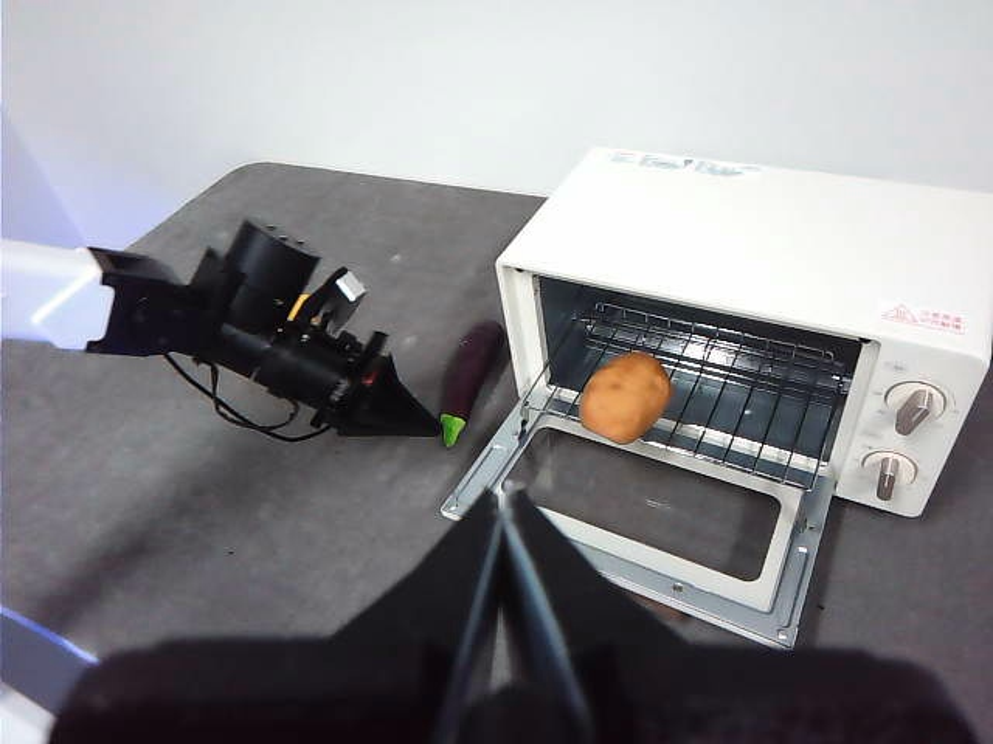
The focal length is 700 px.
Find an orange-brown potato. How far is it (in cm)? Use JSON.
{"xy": [626, 396], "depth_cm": 54.7}
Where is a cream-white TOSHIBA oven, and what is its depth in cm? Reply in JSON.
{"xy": [812, 309], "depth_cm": 49.4}
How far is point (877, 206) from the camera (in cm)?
57.4
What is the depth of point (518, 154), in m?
0.992
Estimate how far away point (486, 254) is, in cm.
93.3
